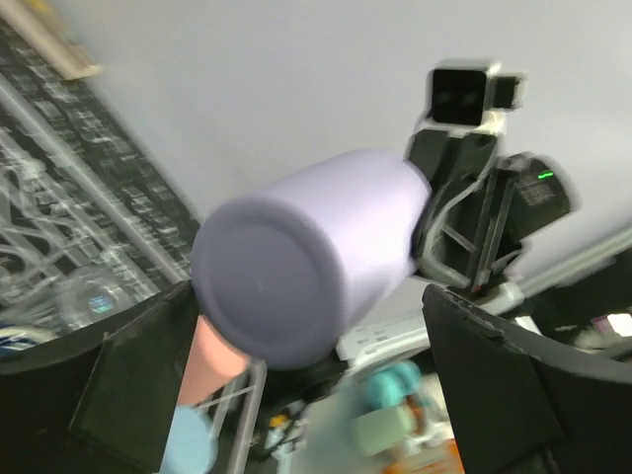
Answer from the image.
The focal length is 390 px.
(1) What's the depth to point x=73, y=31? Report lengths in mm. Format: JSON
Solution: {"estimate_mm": 705}
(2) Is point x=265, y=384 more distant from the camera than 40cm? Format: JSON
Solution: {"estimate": true}
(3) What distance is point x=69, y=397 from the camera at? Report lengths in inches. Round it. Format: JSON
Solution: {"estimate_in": 3}
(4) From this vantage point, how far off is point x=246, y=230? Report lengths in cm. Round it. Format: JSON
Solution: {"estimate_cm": 12}
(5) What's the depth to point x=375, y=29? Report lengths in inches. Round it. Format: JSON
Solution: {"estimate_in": 27}
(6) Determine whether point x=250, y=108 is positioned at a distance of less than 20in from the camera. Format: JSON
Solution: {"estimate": false}
